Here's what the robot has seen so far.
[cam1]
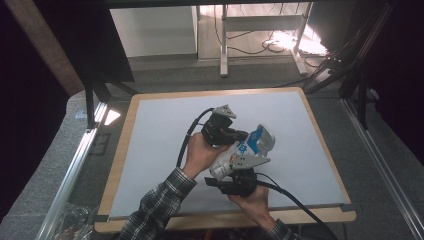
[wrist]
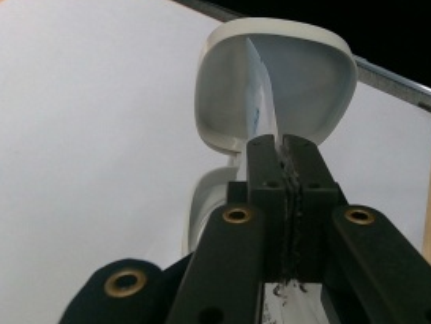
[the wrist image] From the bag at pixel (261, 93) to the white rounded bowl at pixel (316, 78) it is 3.2 centimetres.
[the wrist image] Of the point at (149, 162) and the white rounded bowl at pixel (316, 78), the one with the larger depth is the point at (149, 162).
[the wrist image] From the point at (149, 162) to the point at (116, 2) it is 24.3 centimetres.
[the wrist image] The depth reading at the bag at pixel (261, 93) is 14.8 centimetres.
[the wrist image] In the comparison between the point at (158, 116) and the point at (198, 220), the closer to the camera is the point at (198, 220).
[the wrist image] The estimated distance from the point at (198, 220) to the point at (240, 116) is 6.0 centimetres.
